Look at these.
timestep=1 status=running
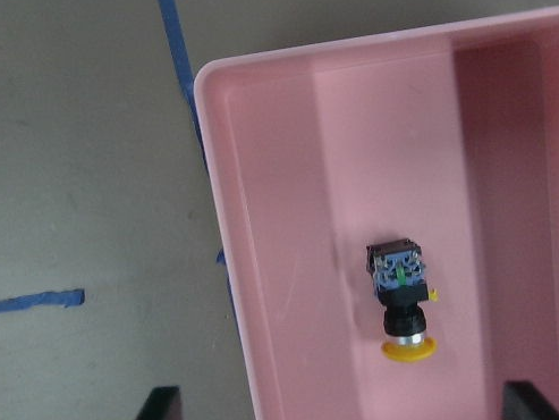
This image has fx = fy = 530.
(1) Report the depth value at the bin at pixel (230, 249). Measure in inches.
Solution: 10.6
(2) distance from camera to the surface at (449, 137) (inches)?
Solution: 14.3
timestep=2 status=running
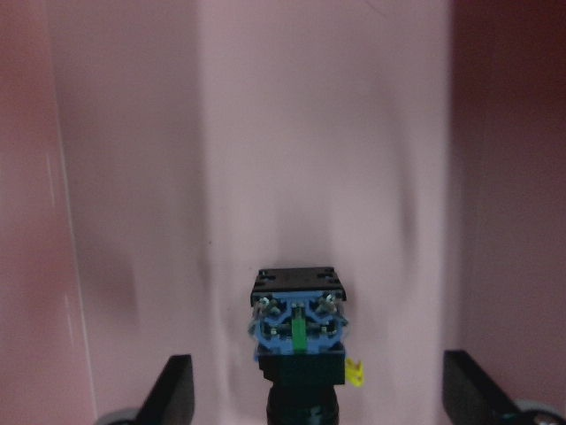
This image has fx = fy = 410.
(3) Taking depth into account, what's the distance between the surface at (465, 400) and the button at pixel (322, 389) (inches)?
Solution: 2.0
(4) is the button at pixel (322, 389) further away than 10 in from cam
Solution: Nope.
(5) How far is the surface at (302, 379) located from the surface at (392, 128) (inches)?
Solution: 4.1
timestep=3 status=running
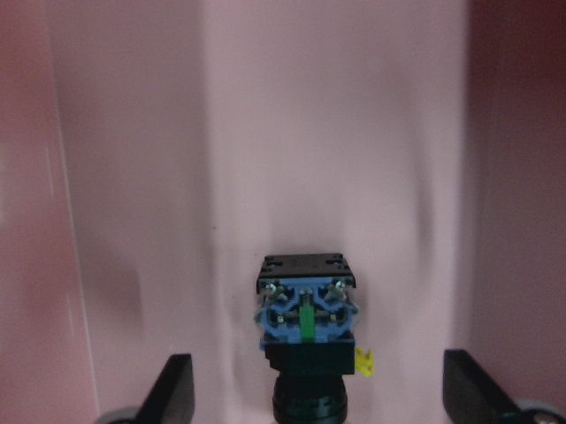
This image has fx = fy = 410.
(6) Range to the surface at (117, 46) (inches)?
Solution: 6.1
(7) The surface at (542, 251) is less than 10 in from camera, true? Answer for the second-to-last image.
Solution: Yep.
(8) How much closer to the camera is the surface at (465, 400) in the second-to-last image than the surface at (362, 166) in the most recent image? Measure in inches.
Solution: 1.4
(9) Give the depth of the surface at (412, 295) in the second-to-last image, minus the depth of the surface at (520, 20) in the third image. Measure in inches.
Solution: 1.1
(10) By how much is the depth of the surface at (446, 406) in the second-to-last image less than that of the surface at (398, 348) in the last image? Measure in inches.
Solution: 1.3
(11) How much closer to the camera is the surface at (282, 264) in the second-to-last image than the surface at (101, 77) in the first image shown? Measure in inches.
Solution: 6.6
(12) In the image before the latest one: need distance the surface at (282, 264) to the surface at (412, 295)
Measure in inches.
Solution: 2.3
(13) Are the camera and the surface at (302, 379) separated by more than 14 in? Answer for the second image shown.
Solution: Nope.
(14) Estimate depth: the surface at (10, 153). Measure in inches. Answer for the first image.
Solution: 13.8
